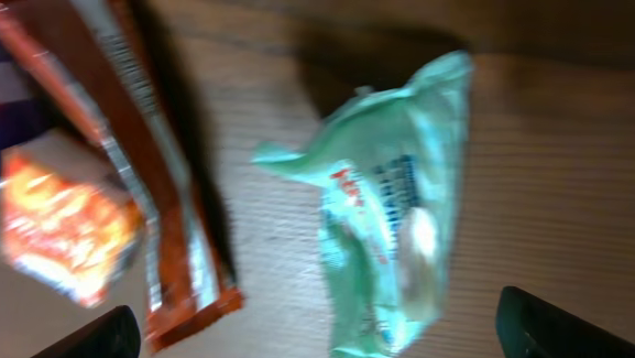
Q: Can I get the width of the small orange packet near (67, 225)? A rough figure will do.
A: Around 53mm, I'd say.
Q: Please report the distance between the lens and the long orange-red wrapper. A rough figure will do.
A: Roughly 131mm.
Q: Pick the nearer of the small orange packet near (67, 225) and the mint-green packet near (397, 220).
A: Closer: the mint-green packet
